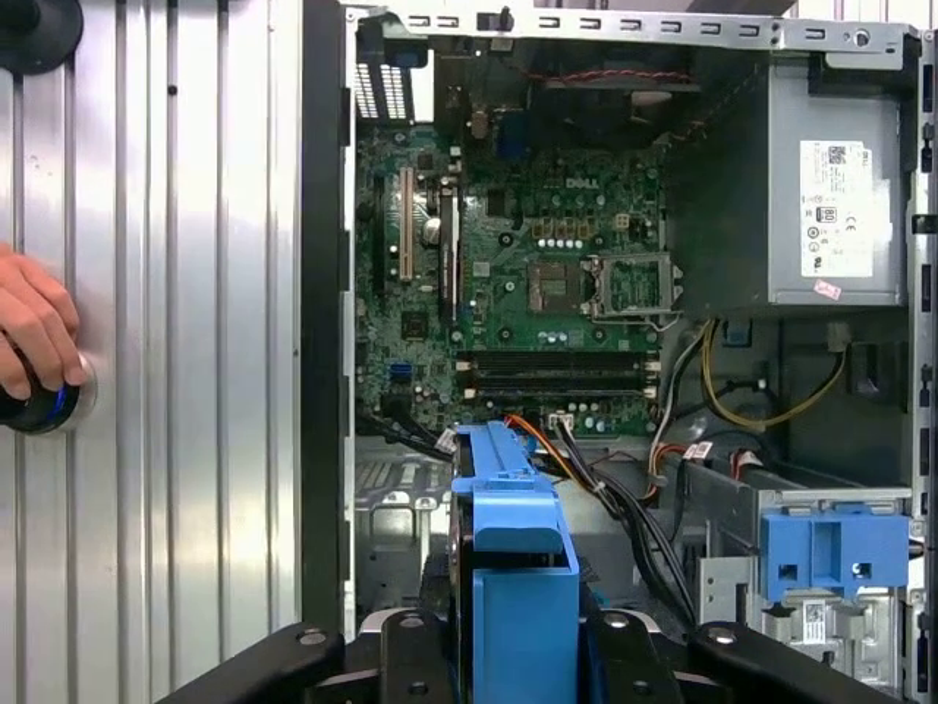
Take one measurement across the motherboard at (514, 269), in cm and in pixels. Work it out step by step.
True size ≈ 20.4 cm
Edge pixels: (512, 411), (517, 153)
Size in pixels = √((517 − 512)² + (411 − 153)²) = 258 px
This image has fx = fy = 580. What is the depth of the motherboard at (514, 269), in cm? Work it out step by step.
Depth = focal length × true size ÷ size in pixels = 580 × 20.4 ÷ 258 = 45.9 cm
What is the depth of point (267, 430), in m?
0.470
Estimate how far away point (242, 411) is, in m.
0.469
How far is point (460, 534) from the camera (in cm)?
12.3
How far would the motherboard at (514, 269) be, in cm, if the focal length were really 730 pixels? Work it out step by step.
Depth = focal length × true size ÷ size in pixels = 730 × 20.4 ÷ 258 = 57.7 cm
